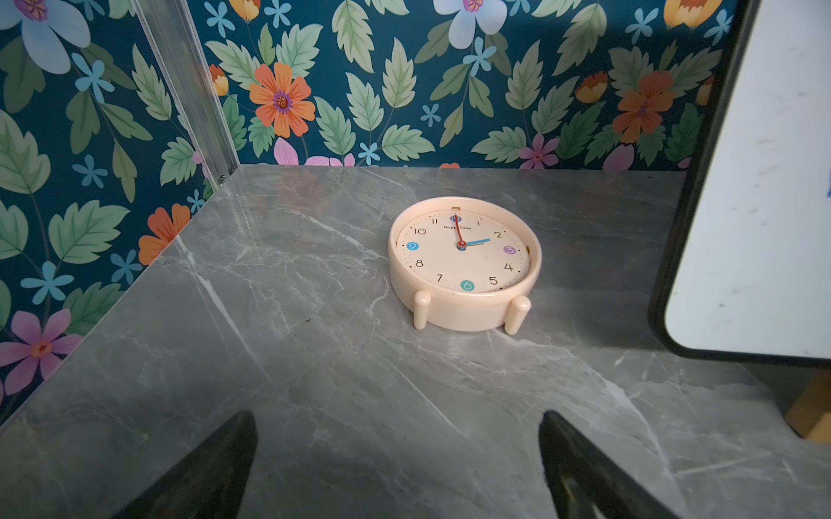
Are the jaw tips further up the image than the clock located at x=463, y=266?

no

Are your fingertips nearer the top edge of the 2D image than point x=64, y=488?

yes

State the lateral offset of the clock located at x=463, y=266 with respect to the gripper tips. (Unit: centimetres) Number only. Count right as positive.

4.8

